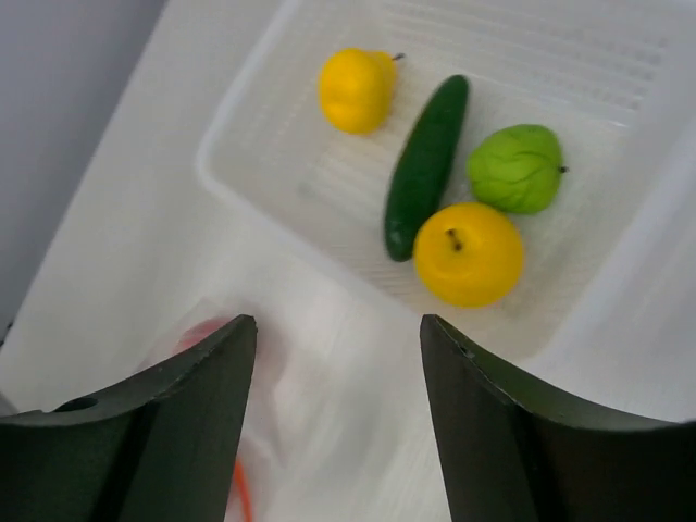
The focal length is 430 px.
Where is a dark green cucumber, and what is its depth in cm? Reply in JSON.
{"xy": [421, 173], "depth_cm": 35.0}
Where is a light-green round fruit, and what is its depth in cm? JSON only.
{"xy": [516, 169], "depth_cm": 30.3}
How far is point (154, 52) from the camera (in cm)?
65.1
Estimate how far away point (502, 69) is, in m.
0.386
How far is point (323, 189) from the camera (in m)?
0.450
